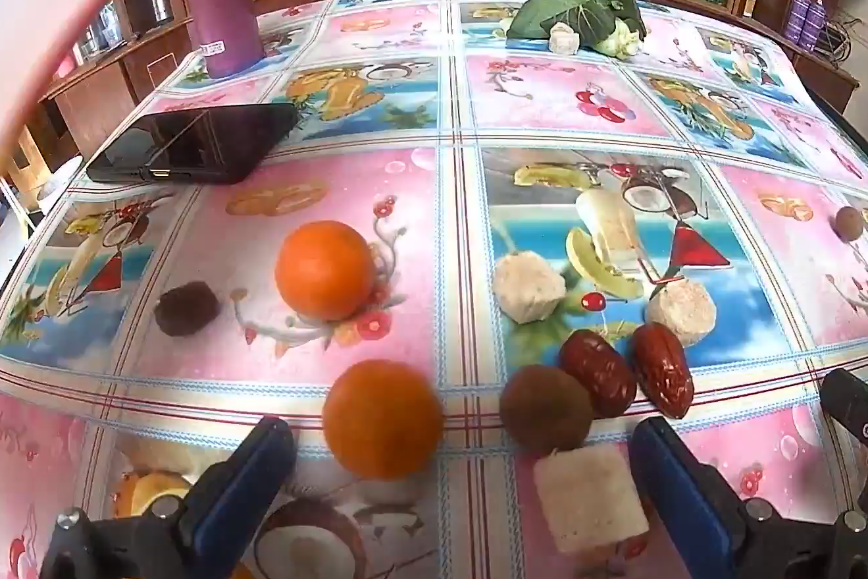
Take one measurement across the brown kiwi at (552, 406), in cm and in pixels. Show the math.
True span ≈ 2.4 cm
Endpoints: (501, 418), (589, 398)
Span in pixels = √((589 - 501)² + (418 - 398)²) = 90 px
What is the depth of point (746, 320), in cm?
13.7
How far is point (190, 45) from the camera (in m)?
0.892
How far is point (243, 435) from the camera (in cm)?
11.1
